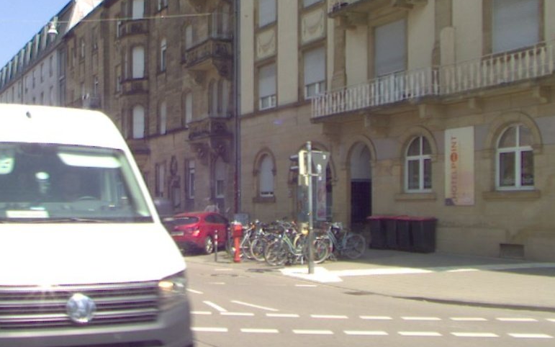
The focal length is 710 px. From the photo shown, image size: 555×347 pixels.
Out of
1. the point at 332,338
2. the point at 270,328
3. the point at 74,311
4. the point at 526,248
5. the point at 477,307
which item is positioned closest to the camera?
the point at 74,311

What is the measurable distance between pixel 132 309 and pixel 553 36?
1773 centimetres

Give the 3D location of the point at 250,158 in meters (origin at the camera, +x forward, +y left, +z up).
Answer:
(32.69, 1.31, 0.65)

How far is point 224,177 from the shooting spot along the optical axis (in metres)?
35.1

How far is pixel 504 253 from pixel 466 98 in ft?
14.1

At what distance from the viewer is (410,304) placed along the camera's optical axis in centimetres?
1382

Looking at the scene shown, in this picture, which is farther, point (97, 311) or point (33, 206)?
point (33, 206)

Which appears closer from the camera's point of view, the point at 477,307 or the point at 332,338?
the point at 332,338

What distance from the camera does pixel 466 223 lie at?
72.4ft

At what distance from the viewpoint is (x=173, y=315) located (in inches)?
195

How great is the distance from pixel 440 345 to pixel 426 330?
1296 millimetres

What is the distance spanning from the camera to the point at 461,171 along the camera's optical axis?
22267 mm

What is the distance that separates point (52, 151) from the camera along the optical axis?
5.91m

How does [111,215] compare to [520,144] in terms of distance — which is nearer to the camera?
[111,215]

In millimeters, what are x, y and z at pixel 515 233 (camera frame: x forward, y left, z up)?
(20692, -6303, -1596)

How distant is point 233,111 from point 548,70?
16727 millimetres

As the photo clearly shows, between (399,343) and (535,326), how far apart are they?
279 centimetres

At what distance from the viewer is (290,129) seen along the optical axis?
30.0 meters

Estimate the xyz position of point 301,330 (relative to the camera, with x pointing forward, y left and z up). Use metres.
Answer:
(9.88, -0.31, -2.07)

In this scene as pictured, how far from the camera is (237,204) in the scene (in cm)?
3360

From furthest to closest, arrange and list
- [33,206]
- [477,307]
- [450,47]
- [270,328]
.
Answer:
[450,47] → [477,307] → [270,328] → [33,206]

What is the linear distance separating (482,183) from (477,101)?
88.6 inches

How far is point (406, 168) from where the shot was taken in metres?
24.6
